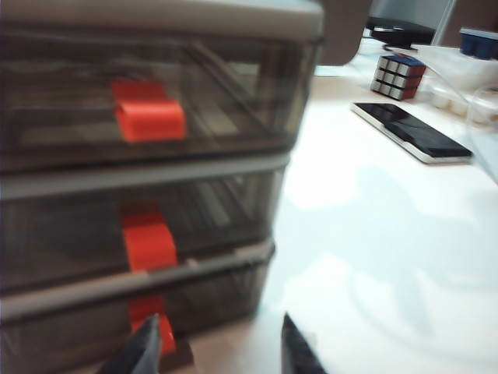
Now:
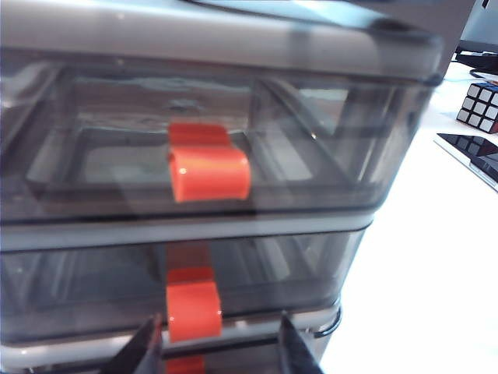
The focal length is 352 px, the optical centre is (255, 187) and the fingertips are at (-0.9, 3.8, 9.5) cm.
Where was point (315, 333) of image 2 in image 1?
[255, 263]
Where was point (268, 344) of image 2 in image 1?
[216, 277]
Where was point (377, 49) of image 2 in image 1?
[275, 16]
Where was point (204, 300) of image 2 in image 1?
[158, 237]
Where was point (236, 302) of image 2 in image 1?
[185, 243]
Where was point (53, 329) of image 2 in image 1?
[18, 281]
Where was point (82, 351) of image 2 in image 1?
[47, 298]
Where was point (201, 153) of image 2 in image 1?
[143, 102]
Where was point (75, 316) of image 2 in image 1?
[38, 268]
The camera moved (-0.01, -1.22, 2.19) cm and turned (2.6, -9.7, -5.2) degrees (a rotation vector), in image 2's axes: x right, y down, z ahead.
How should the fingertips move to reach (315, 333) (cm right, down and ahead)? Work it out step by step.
Same point in image 1: (255, 263)
Lens distortion: small
Without the rotation = (255, 263) rotated by (-2.6, 9.7, 5.2) degrees = (308, 283)
Parallax in y = 283 - 333 = -50 px
Pixels from centre = 283 - 187 = 96 px
Depth = (focal length * move down - pixels from centre * move ahead) / parallax = (352 * (-1.22) - 96 * 2.19) / (-50) = (-429.44 - 210.24) / (-50) = -639.68 / (-50) = 12.8 cm
Right of the camera = (x - centre x) * depth / focal length = (315 - 255) * 12.8 / 352 = 2.2 cm
Down from the camera = (y - centre y) * depth / focal length = (333 - 187) * 12.8 / 352 = 5.3 cm
From the fingertips = (right, down, depth) - fingertips = (2.2, 5.3, 12.8) - (-0.9, 3.8, 9.5) = (3.1, 1.5, 3.3) cm
Would closing now pinch that exact spot? no
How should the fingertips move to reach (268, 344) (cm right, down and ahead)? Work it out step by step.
Same point in image 1: (216, 277)
Lens distortion: small
Without the rotation = (216, 277) rotated by (-2.6, 9.7, 5.2) degrees = (267, 292)
Parallax in y = 292 - 344 = -52 px
Pixels from centre = 292 - 187 = 105 px
Depth = (focal length * move down - pixels from centre * move ahead) / parallax = (352 * (-1.22) - 105 * 2.19) / (-52) = (-429.44 - 229.95) / (-52) = -659.39 / (-52) = 12.7 cm
Right of the camera = (x - centre x) * depth / focal length = (268 - 255) * 12.7 / 352 = 0.5 cm
Down from the camera = (y - centre y) * depth / focal length = (344 - 187) * 12.7 / 352 = 5.7 cm
From the fingertips = (right, down, depth) - fingertips = (0.5, 5.7, 12.7) - (-0.9, 3.8, 9.5) = (1.4, 1.9, 3.2) cm
Would closing now pinch that exact spot? no
